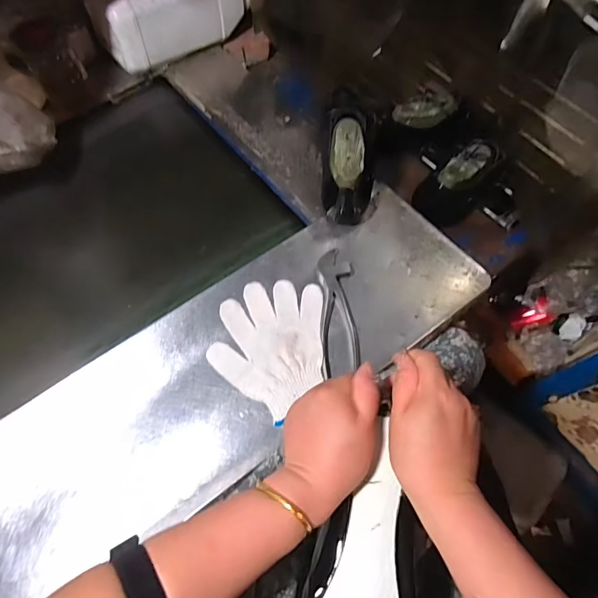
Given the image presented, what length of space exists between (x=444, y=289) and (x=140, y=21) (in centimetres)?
69.6

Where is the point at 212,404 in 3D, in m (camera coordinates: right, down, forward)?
(-0.106, 0.128, 0.517)

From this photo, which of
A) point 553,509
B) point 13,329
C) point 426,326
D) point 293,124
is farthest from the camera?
point 553,509

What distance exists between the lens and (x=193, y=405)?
51.7cm

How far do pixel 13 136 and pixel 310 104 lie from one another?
1.715ft

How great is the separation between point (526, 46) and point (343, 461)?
0.52 metres

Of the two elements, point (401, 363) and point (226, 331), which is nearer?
point (401, 363)

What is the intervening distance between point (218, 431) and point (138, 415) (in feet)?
0.33

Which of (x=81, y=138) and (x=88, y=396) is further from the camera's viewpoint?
(x=81, y=138)

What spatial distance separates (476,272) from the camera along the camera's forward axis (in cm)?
57.8

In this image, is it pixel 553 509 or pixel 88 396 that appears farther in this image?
pixel 553 509

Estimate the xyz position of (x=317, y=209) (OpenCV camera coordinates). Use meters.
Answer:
(0.027, -0.134, 0.635)

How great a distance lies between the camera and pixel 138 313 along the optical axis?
60.3 cm

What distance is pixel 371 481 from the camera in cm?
36.7

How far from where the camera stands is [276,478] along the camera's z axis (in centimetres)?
35.2

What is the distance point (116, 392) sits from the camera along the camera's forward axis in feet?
1.69

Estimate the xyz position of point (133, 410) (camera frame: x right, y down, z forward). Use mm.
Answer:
(-199, 134, 511)

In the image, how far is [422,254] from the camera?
1.959ft

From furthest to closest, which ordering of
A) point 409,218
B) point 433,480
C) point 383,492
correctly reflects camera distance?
1. point 409,218
2. point 383,492
3. point 433,480

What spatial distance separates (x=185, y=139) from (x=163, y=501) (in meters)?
0.58

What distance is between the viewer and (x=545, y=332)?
3.236 feet

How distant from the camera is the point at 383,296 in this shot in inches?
22.58

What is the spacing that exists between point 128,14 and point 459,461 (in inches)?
33.11
